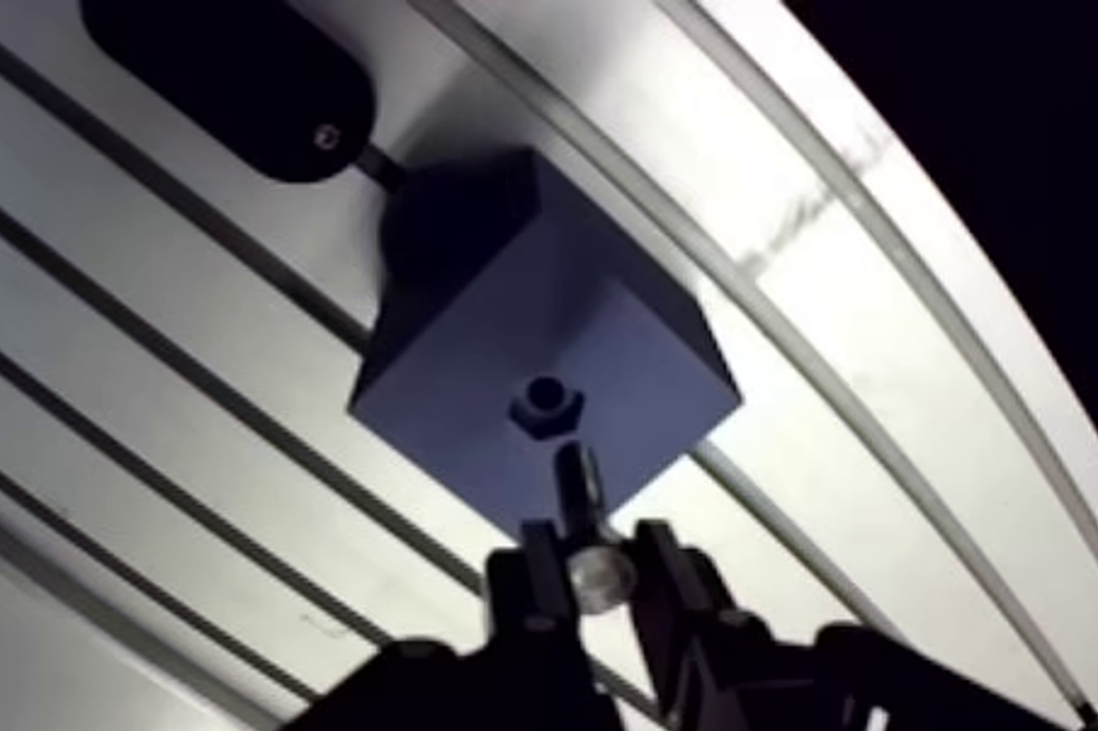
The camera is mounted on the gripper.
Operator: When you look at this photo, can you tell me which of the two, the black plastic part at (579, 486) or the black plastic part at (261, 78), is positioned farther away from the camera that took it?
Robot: black plastic part at (261, 78)
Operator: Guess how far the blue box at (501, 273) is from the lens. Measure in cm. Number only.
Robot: 22
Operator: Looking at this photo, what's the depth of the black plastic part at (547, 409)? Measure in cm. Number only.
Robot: 25
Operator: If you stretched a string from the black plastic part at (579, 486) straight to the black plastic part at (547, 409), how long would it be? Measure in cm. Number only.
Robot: 6
